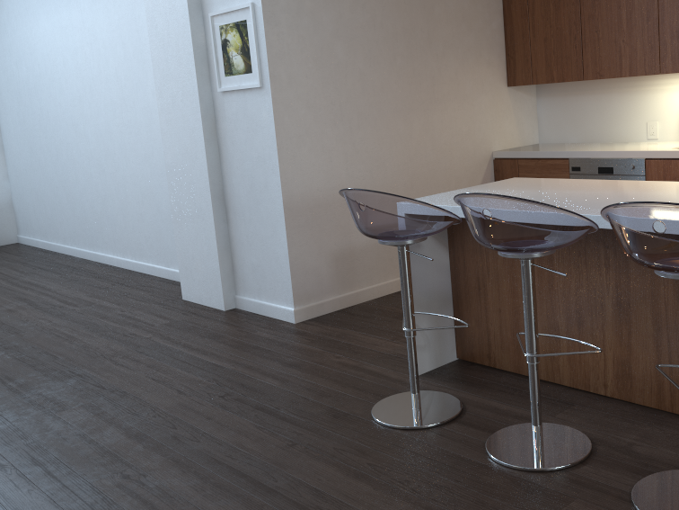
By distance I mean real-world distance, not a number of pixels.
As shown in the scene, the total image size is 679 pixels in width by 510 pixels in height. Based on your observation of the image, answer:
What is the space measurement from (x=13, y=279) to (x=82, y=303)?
1.61 m

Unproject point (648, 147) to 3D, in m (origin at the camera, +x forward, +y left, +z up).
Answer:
(5.34, -2.12, 0.74)

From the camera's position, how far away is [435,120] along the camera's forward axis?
18.7ft

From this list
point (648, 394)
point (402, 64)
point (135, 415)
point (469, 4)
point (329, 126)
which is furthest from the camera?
point (469, 4)

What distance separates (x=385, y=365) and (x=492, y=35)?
10.1 feet

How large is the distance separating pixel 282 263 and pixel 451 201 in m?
1.68

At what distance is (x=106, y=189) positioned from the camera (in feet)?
24.5

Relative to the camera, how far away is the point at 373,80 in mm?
5302

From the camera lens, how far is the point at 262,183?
16.6 ft

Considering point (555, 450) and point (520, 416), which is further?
point (520, 416)

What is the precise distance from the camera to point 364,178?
533cm

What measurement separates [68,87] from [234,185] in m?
3.24

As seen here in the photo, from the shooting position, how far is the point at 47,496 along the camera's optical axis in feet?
10.1

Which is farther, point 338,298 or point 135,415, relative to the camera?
point 338,298

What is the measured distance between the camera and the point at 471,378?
382 cm

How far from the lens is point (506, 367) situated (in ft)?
12.6

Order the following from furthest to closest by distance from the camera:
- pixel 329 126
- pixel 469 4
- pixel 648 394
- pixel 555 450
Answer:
pixel 469 4 → pixel 329 126 → pixel 648 394 → pixel 555 450

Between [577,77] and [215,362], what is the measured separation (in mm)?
3288

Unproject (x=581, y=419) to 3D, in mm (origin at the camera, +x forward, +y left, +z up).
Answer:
(3235, -990, -672)

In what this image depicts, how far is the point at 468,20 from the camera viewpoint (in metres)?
5.83

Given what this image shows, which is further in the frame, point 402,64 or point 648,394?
point 402,64

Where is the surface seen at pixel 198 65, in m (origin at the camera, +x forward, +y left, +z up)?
(5.25, 0.93, 1.25)

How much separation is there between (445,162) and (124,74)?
2.86m
